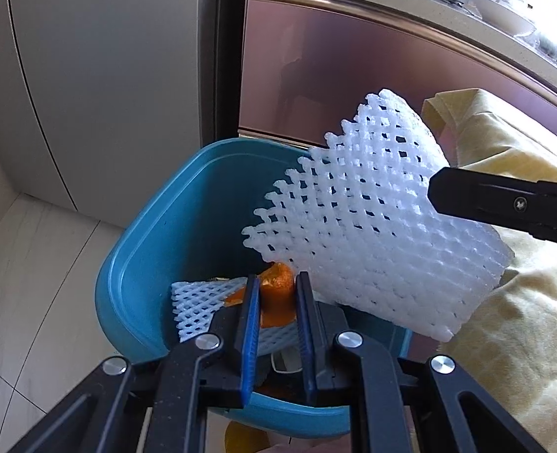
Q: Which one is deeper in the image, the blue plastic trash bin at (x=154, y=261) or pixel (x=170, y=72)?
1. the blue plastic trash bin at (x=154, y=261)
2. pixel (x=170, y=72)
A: 2
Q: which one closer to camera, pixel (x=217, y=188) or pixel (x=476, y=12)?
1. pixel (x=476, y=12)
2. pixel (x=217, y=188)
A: 2
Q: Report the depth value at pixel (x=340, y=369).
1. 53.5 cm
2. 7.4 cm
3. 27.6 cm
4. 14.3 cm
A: 2
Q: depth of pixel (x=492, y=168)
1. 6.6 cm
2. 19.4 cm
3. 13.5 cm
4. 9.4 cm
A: 2
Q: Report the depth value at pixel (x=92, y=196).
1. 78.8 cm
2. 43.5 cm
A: 1
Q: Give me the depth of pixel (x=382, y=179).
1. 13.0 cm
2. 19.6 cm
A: 1
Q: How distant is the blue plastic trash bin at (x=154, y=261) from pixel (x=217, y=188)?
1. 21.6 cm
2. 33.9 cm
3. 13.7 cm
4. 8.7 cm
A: 4
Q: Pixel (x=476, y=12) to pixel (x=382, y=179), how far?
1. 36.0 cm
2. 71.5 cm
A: 2
